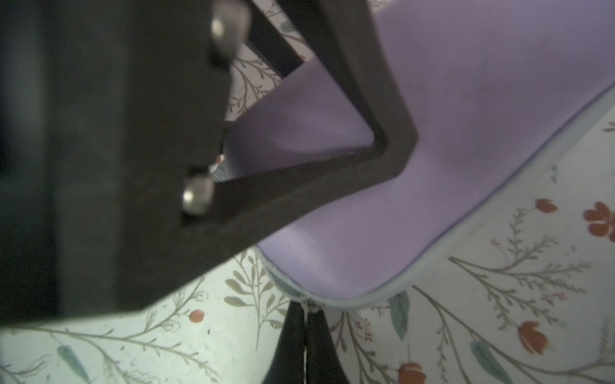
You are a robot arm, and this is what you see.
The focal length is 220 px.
<question>camera to the spot at pixel (225, 316) longer than camera to the spot at pixel (279, 345)?
A: No
B: Yes</question>
<answer>B</answer>
<question>What's the camera depth reading for the spot at pixel (359, 325)?
A: 184 mm
B: 341 mm
C: 100 mm
D: 630 mm</question>
<answer>C</answer>
<question>What's the z-distance of the spot at pixel (542, 235) from the camera?
A: 51 mm
B: 100 mm
C: 195 mm
D: 382 mm</question>
<answer>B</answer>
<question>How far does the spot at pixel (128, 353) lie from the point of view of this shot?
A: 1005 mm
B: 481 mm
C: 230 mm
D: 110 mm</question>
<answer>D</answer>
